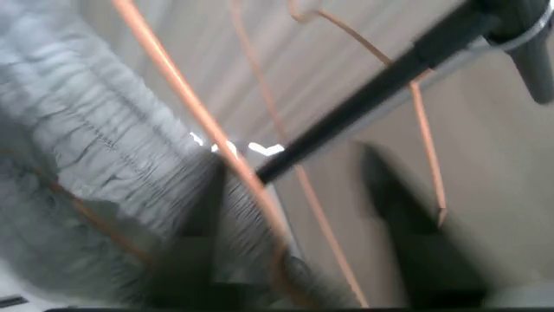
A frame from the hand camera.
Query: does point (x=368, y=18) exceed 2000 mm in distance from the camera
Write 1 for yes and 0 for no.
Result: 0
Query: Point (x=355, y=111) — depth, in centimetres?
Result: 22.0 cm
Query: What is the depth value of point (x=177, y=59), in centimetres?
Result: 92.2 cm
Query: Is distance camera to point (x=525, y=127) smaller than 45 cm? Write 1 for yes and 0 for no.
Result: 0
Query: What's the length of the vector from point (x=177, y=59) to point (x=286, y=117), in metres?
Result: 0.646 m
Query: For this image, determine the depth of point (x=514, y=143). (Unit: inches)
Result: 36.6 in
